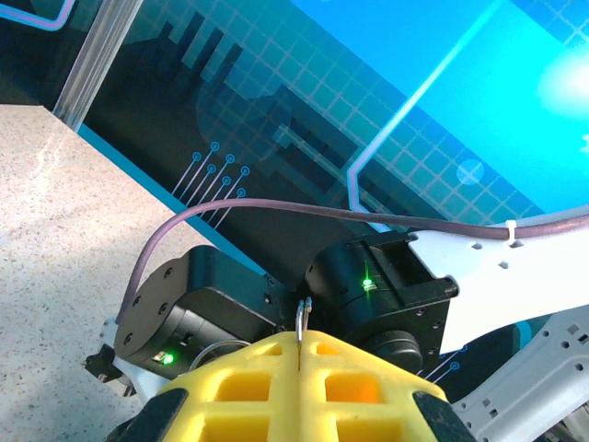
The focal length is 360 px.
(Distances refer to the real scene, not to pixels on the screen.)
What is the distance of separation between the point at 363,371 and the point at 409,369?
12.8 cm

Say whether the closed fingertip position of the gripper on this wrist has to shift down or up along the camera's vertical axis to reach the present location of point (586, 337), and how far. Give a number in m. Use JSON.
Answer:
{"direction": "down", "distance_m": 0.061}

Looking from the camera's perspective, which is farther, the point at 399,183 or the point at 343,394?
the point at 399,183

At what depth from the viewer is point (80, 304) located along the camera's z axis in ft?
1.285

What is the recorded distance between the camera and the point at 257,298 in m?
0.192

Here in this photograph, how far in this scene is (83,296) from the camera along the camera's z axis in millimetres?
401

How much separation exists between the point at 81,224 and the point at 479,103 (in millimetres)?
624

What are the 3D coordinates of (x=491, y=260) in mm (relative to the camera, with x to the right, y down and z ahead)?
(116, 23, 208)

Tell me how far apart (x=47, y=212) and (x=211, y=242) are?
0.280 meters

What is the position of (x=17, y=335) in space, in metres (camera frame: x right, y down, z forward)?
(-0.255, 0.106, 0.326)

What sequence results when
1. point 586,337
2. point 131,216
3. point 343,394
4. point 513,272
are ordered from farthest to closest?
point 131,216, point 586,337, point 513,272, point 343,394

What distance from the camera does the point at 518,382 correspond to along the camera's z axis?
12.58 inches

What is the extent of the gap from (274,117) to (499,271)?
0.511 m

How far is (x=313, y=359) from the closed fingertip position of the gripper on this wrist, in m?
0.020

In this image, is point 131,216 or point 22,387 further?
point 131,216

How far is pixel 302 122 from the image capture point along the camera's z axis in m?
0.634

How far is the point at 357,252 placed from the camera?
221mm

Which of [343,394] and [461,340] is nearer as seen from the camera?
[343,394]

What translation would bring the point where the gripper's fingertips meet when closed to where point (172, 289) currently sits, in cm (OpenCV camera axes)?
(-6.2, 0.0, 8.5)

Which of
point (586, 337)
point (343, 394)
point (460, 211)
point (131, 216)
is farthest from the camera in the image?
point (460, 211)

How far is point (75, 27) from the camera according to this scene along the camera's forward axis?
0.600 m

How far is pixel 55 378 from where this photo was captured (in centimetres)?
31.9

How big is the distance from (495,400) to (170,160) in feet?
2.092

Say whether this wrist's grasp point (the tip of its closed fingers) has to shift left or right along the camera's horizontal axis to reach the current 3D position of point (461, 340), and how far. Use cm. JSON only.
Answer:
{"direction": "right", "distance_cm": 9.7}

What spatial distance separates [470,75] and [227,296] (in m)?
0.565

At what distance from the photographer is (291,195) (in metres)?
0.673

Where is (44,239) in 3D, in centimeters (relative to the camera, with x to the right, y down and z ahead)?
(-30.1, 2.3, 42.7)
